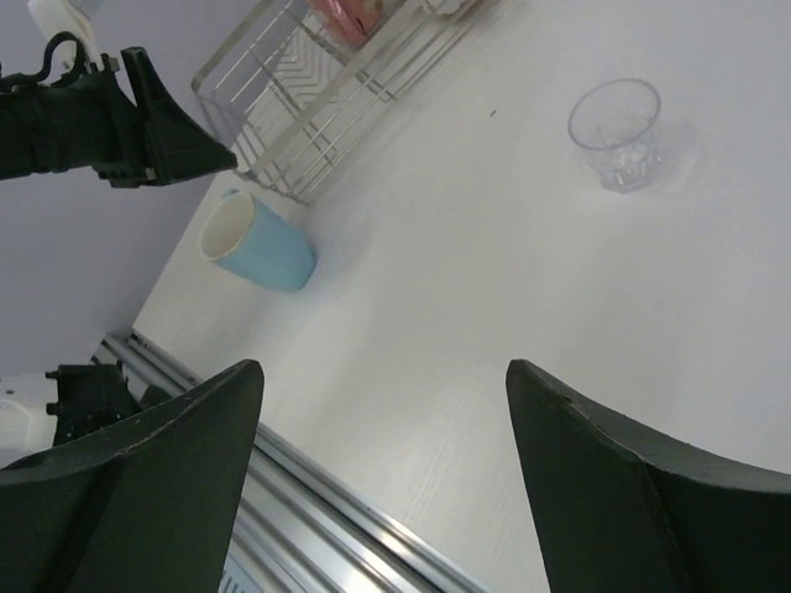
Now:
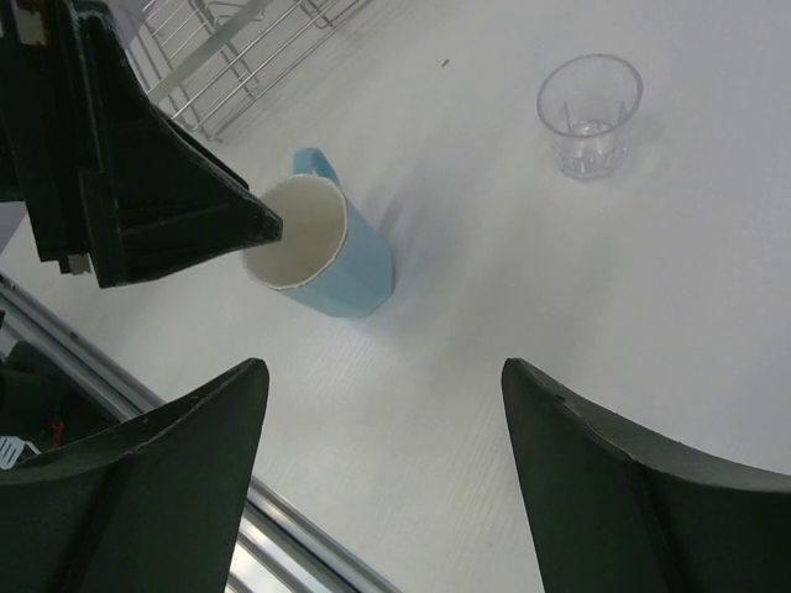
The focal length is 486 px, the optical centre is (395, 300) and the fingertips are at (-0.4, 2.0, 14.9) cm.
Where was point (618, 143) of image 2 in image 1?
[649, 152]
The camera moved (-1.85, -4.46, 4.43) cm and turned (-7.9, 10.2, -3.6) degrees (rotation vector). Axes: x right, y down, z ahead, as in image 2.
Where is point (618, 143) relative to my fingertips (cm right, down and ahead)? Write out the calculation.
In image 1: (649, 152)
Lens distortion: small
With the camera's turn undone = (649, 152) rotated by (7.9, -10.2, 3.6) degrees = (567, 103)
Parallax in x = 567 - 618 = -51 px
Pixels from centre = 567 - 395 = 172 px
Depth = (focal length · move right - pixels from centre · move ahead) / parallax = (486 · (-1.85) - 172 · 4.43) / (-51) = (-899.1 - 761.96) / (-51) = -1661.06 / (-51) = 32.6 cm
Right of the camera ≈ 15.1 cm
Down from the camera ≈ -10.6 cm
From the fingertips = (right, down, depth) - fingertips = (15.1, -10.6, 32.6) - (-0.4, 2.0, 14.9) = (15.5, -12.6, 17.7) cm
Between the fingers? no
